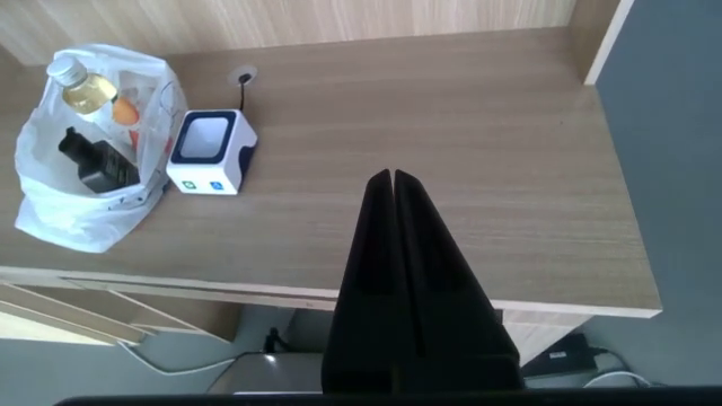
The z-distance from the camera to point <144, 84> is 0.622 metres.
Measured from the camera, point <547, 133> is 0.517 metres away.
By my estimate, point <329, 37> is 0.684 metres from the camera.
The depth of point <149, 215> is 0.544 metres.
